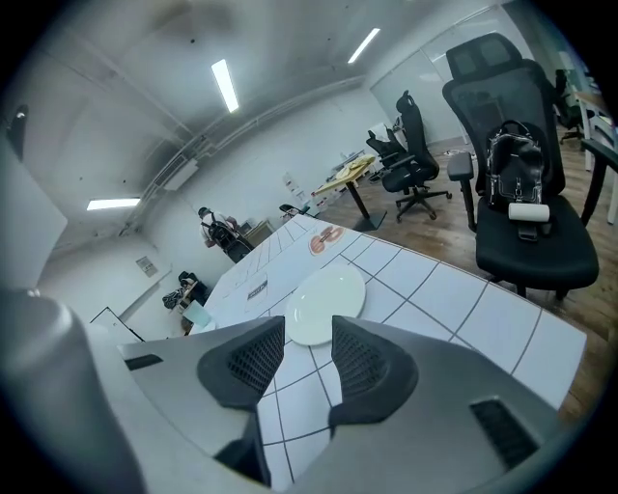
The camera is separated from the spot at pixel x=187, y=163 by 252.4 cm.
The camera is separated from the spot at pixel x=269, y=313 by 30.6 cm.
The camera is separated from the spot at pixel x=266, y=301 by 35.7 cm.
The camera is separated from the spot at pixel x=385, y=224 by 165.1 cm.
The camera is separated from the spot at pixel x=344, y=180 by 138.6 cm.
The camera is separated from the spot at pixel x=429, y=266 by 16.1 cm.
